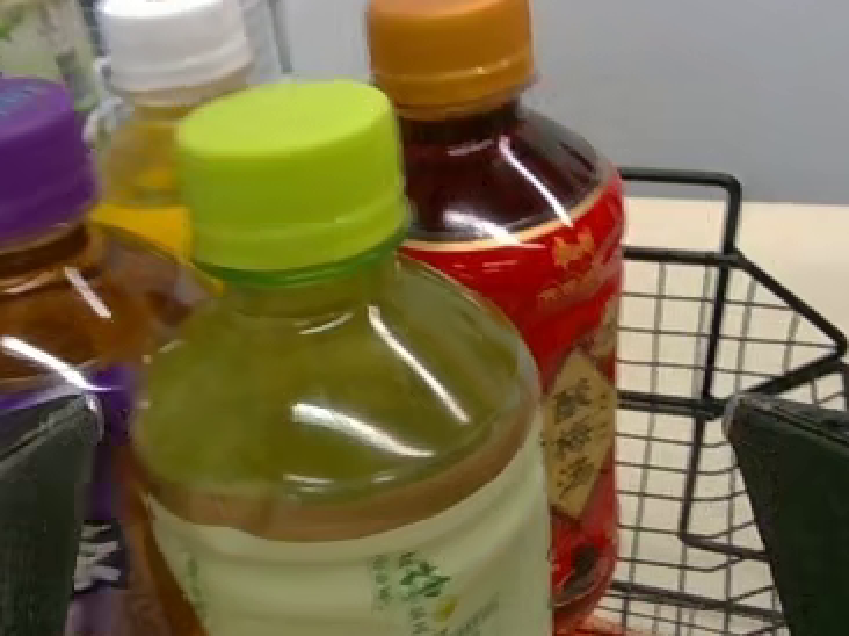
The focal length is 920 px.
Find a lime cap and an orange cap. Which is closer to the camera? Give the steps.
Lime cap: pixel (291, 165), depth ≈ 11.6 cm
Orange cap: pixel (444, 31), depth ≈ 16.2 cm
Compare the depths: 11.6 < 16.2
Closer: lime cap
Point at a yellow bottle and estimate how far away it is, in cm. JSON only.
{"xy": [177, 42], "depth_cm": 18.5}
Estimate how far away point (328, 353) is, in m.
0.129
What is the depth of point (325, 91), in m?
0.132
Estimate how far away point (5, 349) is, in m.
0.156
